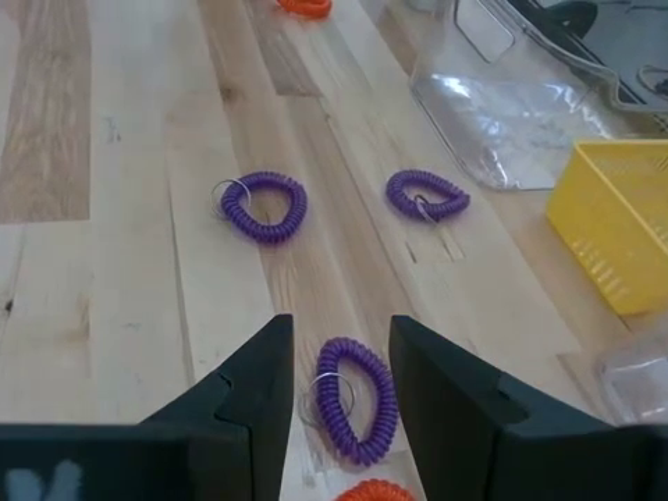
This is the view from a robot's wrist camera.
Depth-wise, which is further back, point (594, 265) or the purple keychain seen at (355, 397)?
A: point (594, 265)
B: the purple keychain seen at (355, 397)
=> A: point (594, 265)
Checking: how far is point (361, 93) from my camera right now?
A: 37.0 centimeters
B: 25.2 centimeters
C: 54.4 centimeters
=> A: 37.0 centimeters
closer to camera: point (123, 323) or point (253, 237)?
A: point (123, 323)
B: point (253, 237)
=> A: point (123, 323)
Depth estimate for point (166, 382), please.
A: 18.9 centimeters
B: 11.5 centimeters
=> A: 18.9 centimeters
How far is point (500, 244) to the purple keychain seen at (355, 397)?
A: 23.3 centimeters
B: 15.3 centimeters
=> B: 15.3 centimeters
